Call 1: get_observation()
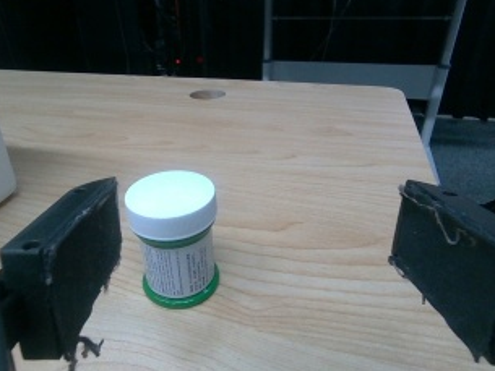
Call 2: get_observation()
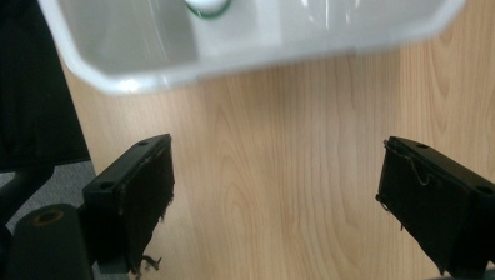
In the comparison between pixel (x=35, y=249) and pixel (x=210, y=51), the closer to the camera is pixel (x=35, y=249).
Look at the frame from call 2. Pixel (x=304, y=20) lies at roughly 9 inches from the camera.
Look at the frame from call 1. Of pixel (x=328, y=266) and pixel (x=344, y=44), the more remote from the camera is pixel (x=344, y=44).
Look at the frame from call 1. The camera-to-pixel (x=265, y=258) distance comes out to 8 inches.
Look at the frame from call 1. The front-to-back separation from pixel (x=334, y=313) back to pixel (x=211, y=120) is 9 inches.
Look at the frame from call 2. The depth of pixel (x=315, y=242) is 12 inches.
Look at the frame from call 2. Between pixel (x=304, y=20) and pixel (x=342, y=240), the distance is 9 inches.
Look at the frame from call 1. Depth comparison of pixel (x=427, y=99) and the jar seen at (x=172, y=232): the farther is pixel (x=427, y=99).
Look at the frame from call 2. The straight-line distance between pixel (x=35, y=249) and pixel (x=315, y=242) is 11 inches.
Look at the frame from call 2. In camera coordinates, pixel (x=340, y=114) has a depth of 10 inches.
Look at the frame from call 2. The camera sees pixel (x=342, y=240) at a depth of 12 inches.
